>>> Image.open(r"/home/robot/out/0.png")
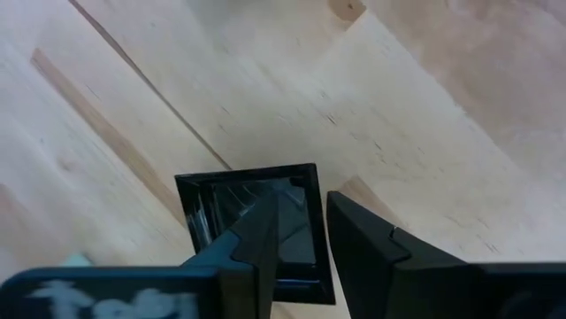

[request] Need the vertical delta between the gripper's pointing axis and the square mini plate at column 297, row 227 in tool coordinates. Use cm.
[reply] 1.6 centimeters down.
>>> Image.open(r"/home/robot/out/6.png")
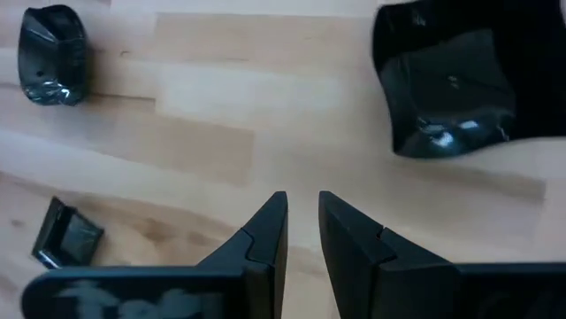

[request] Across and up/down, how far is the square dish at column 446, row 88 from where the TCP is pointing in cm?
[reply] 8.1 centimeters right / 3.5 centimeters up.
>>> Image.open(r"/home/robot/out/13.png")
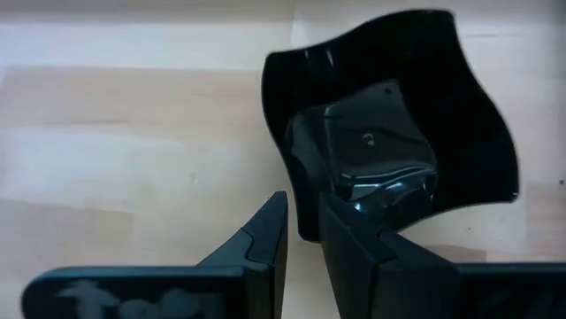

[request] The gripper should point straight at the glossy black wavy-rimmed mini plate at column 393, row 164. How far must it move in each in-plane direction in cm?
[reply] 4.1 centimeters right / 0.5 centimeters up.
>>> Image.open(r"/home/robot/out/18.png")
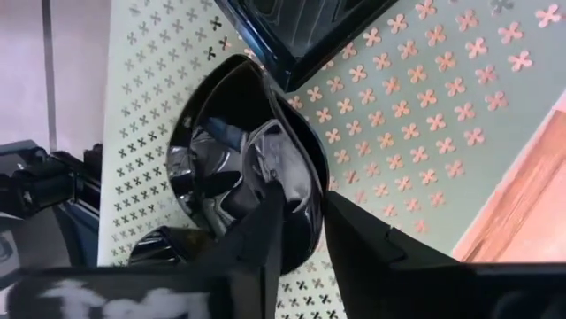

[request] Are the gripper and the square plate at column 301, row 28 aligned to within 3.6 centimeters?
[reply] No.
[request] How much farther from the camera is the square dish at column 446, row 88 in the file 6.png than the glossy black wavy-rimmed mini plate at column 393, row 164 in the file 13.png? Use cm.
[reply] 2.5 centimeters.
